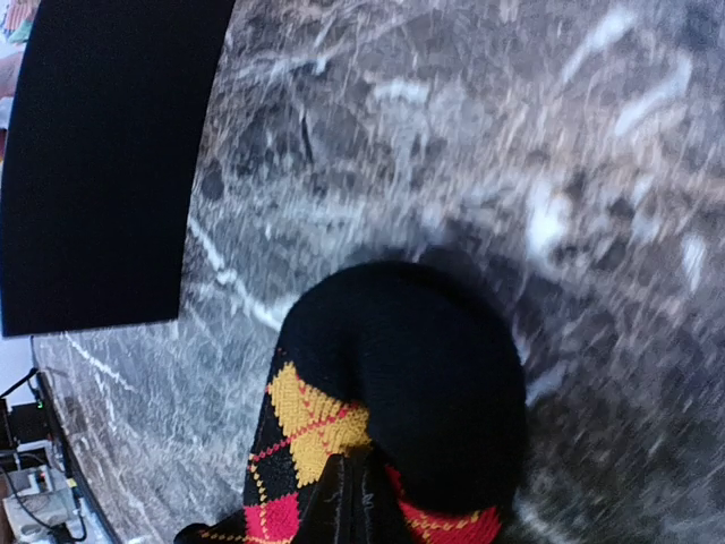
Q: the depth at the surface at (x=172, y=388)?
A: 16.3 centimeters
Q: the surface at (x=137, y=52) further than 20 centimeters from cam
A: no
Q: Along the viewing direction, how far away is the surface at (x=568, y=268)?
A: 6.7 centimeters
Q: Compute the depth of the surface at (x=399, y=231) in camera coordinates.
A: 9.0 centimeters
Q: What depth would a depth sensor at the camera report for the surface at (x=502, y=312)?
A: 7.6 centimeters
